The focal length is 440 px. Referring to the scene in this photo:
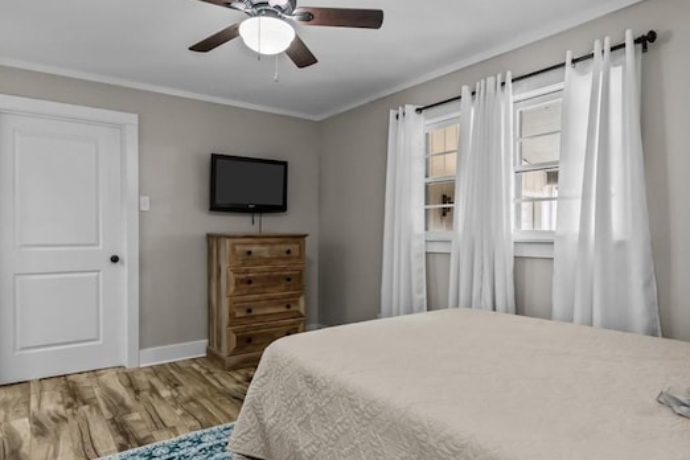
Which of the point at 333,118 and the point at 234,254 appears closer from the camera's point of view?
the point at 234,254

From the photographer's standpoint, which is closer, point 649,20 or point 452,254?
point 649,20

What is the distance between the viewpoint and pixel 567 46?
2.64m

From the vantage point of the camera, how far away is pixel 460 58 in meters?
3.15

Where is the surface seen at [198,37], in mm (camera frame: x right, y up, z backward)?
(-929, 1216, -2805)

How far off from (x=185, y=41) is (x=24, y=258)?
198 cm

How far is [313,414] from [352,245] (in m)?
2.80

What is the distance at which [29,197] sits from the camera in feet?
10.5

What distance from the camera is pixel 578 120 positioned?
8.18ft

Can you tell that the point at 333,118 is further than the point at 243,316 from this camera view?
Yes

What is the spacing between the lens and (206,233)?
3.93 metres

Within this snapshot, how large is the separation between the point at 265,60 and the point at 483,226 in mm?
1919

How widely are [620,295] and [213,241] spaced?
2.97 metres

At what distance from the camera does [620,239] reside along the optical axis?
2.29 m

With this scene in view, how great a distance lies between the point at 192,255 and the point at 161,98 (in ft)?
4.48

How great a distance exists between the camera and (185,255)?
3.83 meters

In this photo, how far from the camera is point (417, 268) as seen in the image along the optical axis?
11.1 feet

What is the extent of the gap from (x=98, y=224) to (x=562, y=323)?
3.35 metres

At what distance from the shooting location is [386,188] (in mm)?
3617

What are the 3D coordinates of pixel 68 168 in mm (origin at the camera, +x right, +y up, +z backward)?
(-2134, 470, -3332)

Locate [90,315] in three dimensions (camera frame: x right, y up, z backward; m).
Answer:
(-2.04, -0.69, -3.43)

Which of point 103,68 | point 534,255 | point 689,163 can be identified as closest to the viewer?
point 689,163

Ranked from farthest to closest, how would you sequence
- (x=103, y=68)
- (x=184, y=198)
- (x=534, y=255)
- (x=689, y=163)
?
1. (x=184, y=198)
2. (x=103, y=68)
3. (x=534, y=255)
4. (x=689, y=163)
